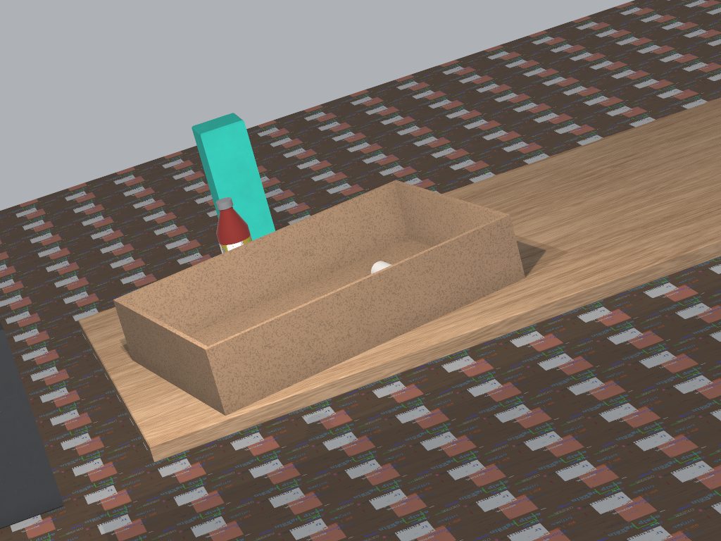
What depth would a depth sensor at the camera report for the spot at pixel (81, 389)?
about 5.89 m

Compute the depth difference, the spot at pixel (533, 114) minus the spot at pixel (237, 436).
about 2.02 m

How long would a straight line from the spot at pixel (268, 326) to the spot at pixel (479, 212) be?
about 0.48 m

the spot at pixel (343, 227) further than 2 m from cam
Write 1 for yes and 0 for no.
1

